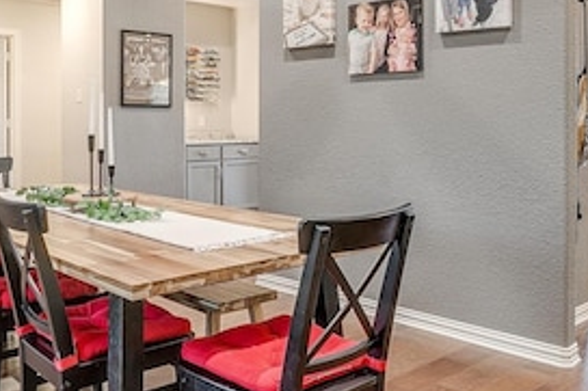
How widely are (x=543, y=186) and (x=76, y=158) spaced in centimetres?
473

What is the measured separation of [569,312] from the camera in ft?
10.1

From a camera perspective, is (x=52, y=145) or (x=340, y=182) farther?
(x=52, y=145)

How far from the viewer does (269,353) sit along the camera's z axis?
1.84 metres

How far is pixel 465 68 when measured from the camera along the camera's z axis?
3271 millimetres

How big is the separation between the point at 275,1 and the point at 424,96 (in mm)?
1275

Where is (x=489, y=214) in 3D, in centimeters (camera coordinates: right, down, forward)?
(94, 8, 326)

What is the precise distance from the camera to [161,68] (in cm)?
626

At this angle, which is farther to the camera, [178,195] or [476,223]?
[178,195]

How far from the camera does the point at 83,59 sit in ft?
20.3

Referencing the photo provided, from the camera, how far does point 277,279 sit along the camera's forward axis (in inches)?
174

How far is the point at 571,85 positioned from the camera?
2.98m

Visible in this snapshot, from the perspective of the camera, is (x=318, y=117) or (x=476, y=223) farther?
(x=318, y=117)

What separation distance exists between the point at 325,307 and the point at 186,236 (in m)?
0.53

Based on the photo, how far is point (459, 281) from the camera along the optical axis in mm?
3430

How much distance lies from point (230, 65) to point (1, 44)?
258 cm

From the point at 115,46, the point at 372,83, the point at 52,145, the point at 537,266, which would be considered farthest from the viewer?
the point at 52,145

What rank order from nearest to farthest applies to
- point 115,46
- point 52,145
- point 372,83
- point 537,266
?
point 537,266 → point 372,83 → point 115,46 → point 52,145

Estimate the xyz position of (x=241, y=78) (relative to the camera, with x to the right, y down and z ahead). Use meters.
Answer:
(-0.63, -1.40, 7.94)

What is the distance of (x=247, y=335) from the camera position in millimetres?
1966

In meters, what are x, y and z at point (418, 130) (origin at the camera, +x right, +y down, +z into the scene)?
(0.65, -0.35, 3.50)

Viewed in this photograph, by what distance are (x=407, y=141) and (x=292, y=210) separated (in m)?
0.97

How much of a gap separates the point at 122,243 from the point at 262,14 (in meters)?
2.52
